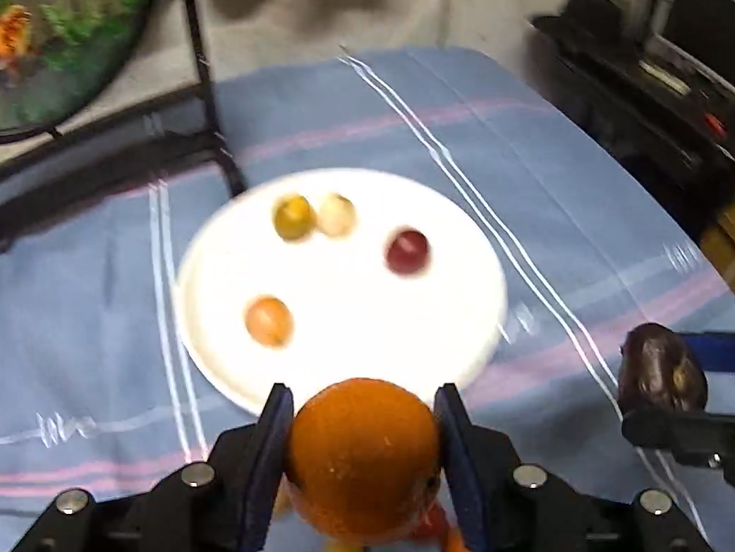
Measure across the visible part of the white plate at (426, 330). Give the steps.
Physical size ≈ 25.9 cm
Opposite edges: (175, 297), (505, 281)
Apparent size = √((505 - 175)² + (297 - 281)²) = 330 px
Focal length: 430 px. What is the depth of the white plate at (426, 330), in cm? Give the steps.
Depth = focal length × physical size / apparent size = 430 × 25.9 / 330 = 33.7 cm
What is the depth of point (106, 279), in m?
0.37
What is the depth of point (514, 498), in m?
0.07
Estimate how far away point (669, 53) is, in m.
1.05
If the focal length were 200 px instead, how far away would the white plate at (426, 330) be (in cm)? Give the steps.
Depth = focal length × physical size / apparent size = 200 × 25.9 / 330 = 15.7 cm
